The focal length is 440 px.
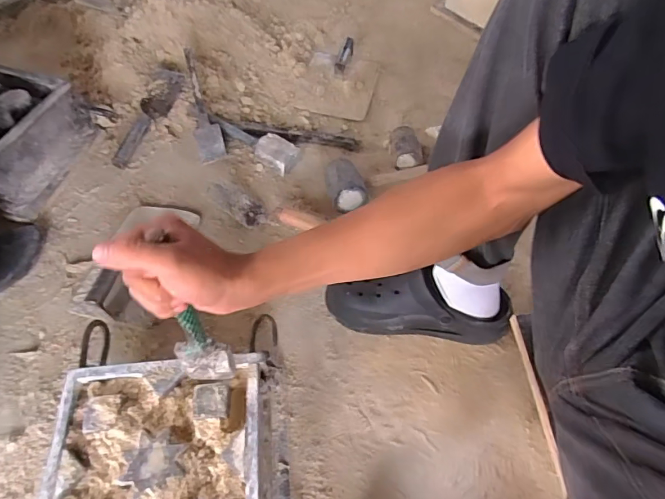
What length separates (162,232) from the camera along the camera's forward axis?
0.336 m

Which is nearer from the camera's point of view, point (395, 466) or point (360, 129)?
point (395, 466)

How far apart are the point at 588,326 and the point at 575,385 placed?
0.056 metres

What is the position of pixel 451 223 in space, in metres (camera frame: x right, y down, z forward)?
(0.106, -0.023, 0.389)

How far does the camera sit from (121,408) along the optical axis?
1.645 feet

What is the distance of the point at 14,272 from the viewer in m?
0.725

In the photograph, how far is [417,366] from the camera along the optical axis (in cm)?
64.5

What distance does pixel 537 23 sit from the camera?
346 mm

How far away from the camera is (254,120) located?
3.147ft

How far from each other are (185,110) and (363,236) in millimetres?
705

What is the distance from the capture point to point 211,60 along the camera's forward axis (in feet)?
3.459

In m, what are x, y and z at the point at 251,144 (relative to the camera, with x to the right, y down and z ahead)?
(-0.167, -0.217, 0.905)

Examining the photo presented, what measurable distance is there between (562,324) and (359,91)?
75.4 cm

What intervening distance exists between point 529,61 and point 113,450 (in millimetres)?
570

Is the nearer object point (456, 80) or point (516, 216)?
point (516, 216)

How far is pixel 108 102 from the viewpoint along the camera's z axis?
952mm

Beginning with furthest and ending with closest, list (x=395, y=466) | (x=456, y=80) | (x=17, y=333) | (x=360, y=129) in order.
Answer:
(x=456, y=80) > (x=360, y=129) > (x=17, y=333) > (x=395, y=466)

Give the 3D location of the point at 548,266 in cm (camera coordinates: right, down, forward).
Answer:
(22.0, 1.7, 44.5)

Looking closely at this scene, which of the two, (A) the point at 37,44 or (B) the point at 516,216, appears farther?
(A) the point at 37,44

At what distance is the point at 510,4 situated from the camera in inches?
14.43

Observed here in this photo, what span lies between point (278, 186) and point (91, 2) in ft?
2.247

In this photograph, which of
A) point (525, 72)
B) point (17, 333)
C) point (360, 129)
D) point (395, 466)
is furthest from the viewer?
point (360, 129)

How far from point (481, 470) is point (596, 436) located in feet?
0.801
